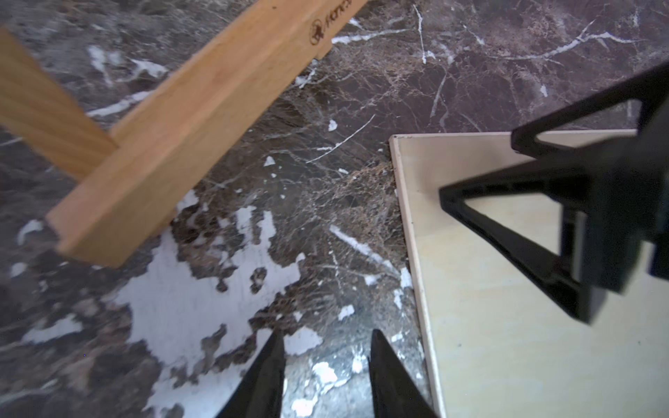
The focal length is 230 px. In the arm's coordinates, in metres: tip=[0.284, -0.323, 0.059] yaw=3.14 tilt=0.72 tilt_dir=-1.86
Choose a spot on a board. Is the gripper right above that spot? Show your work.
Board: at (516, 362)
Where the gripper would land: (306, 314)
Offset right in the image ≈ 0.152 m
Offset up in the image ≈ -0.037 m
Image right, in the arm's axes = (cos(yaw), sin(yaw)) = (cos(3.14), sin(3.14)) = (-1.000, 0.002)
Image up, in the arm's axes = (-sin(yaw), cos(yaw)) = (-0.002, -1.000)
Move = offset right · image right + offset up · image up = 0.152 · (-1.000, 0.002) + (-0.037) · (-0.002, -1.000) = (-0.152, 0.037) m
Target = tip + move = (0.284, -0.323) + (-0.152, 0.037) = (0.132, -0.286) m
Distance to move = √((-0.152)² + 0.037²) = 0.156 m
Lined up (within 0.02 m)? 0.156 ≥ 0.02, so no
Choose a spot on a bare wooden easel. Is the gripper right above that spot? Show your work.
Bare wooden easel: at (136, 167)
Where the gripper would land: (306, 314)
Offset right in the image ≈ -0.076 m
Offset up in the image ≈ 0.063 m
Image right, in the arm's axes = (cos(yaw), sin(yaw)) = (cos(3.14), sin(3.14)) = (-1.000, 0.002)
Image up, in the arm's axes = (-sin(yaw), cos(yaw)) = (-0.002, -1.000)
Move = offset right · image right + offset up · image up = -0.076 · (-1.000, 0.002) + 0.063 · (-0.002, -1.000) = (0.076, -0.063) m
Target = tip + move = (0.284, -0.323) + (0.076, -0.063) = (0.360, -0.386) m
Distance to move = √(0.076² + (-0.063)²) = 0.099 m
Lined up (within 0.02 m)? 0.099 ≥ 0.02, so no
